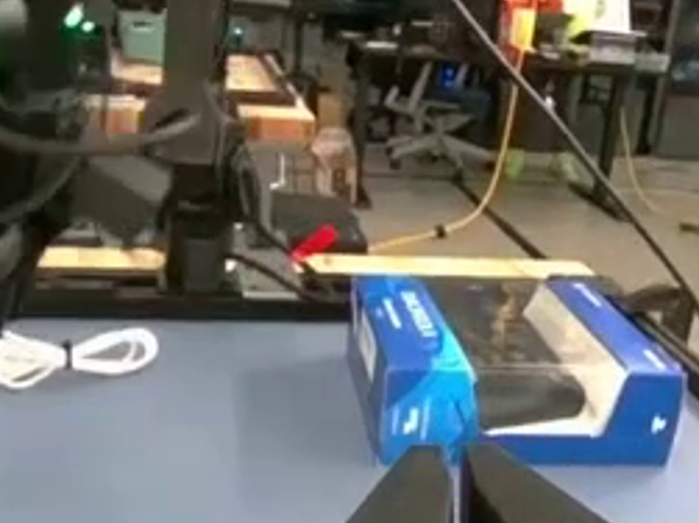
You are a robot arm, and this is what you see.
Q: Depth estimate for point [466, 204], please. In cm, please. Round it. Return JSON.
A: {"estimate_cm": 397}
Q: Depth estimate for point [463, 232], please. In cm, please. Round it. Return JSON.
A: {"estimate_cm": 362}
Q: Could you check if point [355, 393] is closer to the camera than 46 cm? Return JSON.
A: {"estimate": false}
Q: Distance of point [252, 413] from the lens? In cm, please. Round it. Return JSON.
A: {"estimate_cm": 58}
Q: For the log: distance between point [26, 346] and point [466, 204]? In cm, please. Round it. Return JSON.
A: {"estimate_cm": 343}
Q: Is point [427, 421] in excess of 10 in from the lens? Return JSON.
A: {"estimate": true}
